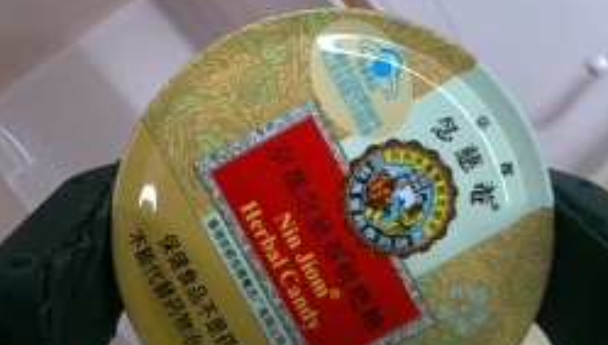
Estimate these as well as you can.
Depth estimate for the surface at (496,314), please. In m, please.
0.080 m
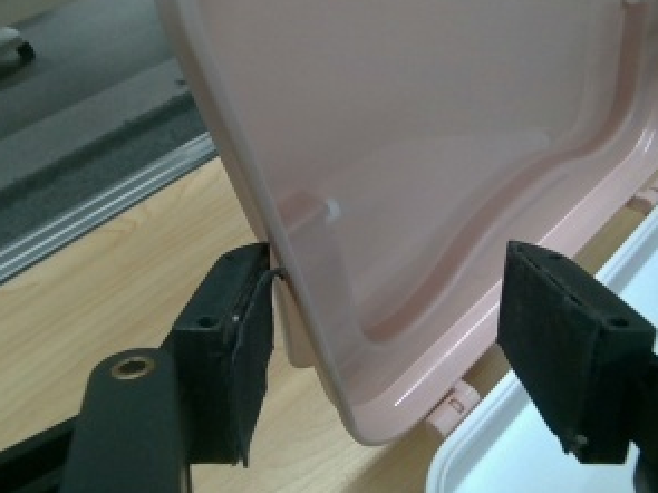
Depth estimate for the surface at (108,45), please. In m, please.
1.675 m
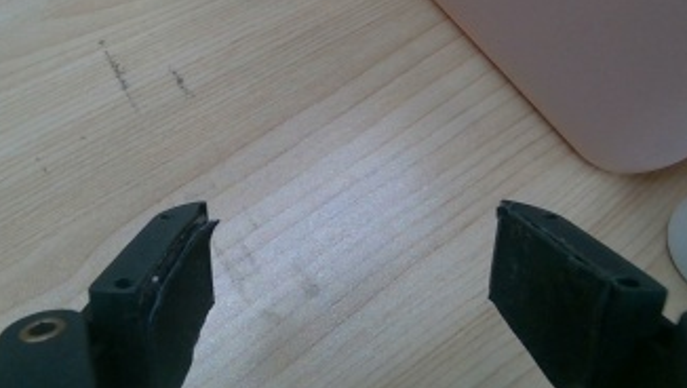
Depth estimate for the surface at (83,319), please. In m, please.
0.064 m
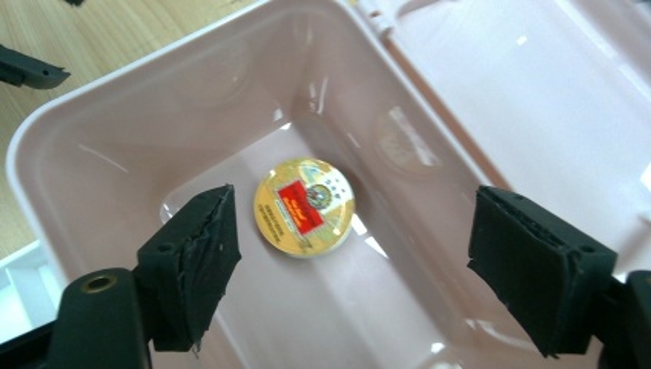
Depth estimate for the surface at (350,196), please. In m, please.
0.236 m
